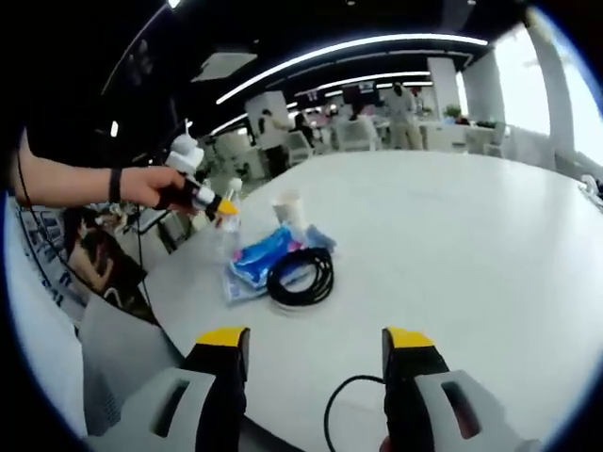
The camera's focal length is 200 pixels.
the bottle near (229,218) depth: 38.9 cm.
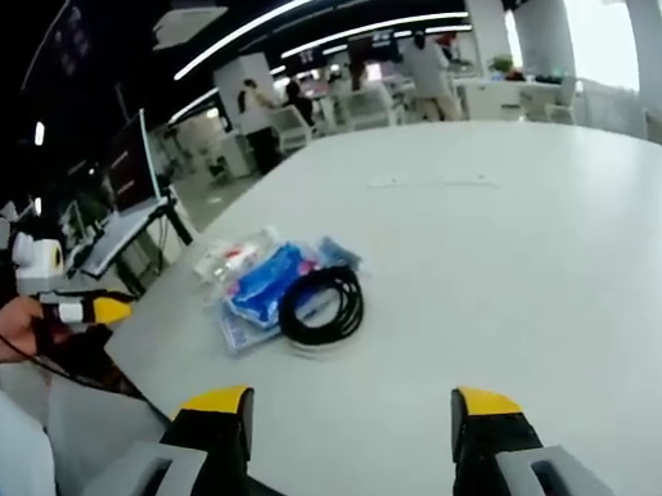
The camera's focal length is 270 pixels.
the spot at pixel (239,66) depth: 428.6 cm.
